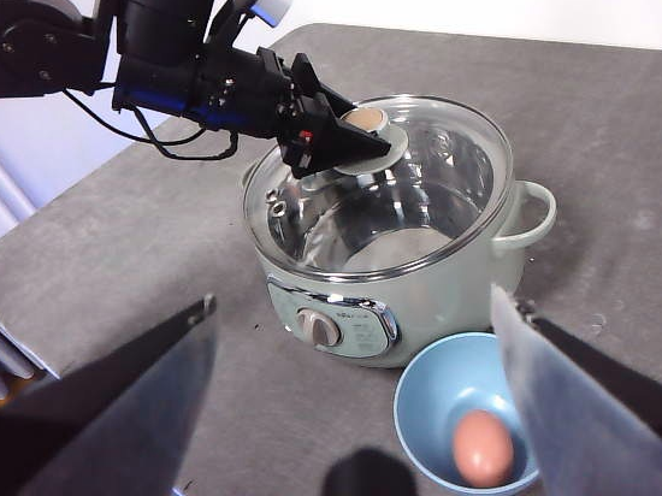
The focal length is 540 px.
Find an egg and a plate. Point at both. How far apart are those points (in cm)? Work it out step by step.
Egg: pixel (485, 448), depth ~ 38.0 cm
Plate: pixel (431, 401), depth ~ 42.9 cm
Offset across the image ~ 3.5 cm
Depth offset = 42.9 - 38.0 = 4.9 cm
Distance = sqrt(offset across the image**2 + depth offset**2) = sqrt(3.5**2 + 4.9**2) = 6.0 cm
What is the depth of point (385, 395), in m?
0.47
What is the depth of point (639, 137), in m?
0.63
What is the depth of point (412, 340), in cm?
43.1
